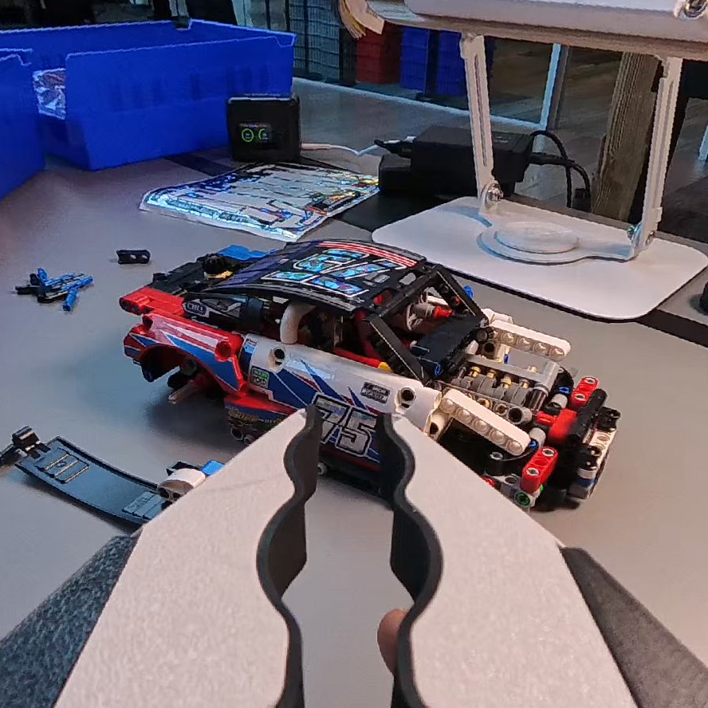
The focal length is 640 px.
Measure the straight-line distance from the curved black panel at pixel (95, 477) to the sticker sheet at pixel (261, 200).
That's roughly 38 cm.
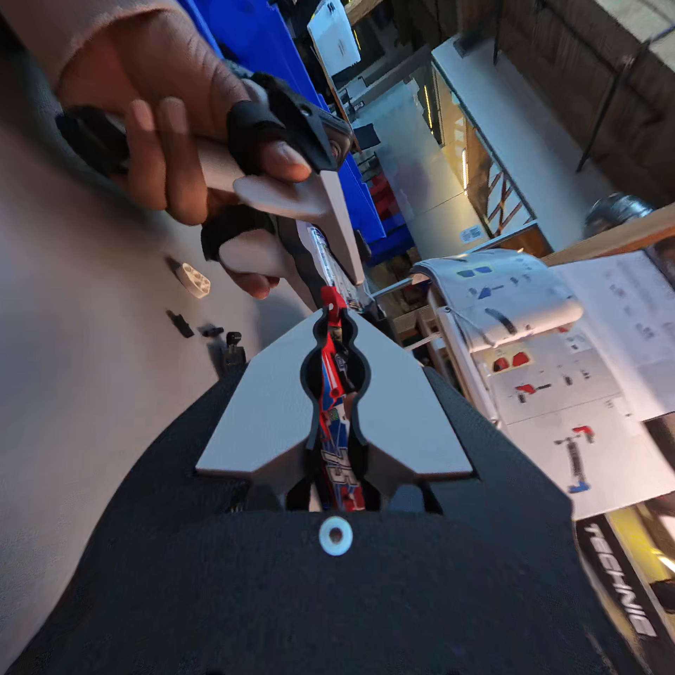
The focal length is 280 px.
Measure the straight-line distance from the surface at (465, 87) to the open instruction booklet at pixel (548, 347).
That's roughly 602 cm.
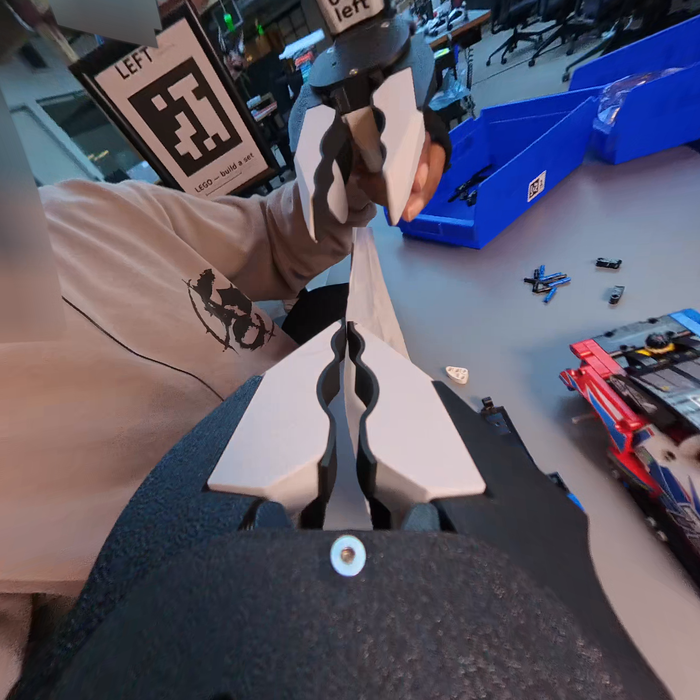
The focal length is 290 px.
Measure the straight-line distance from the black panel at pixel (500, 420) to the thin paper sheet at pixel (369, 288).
That's roughly 20 cm.
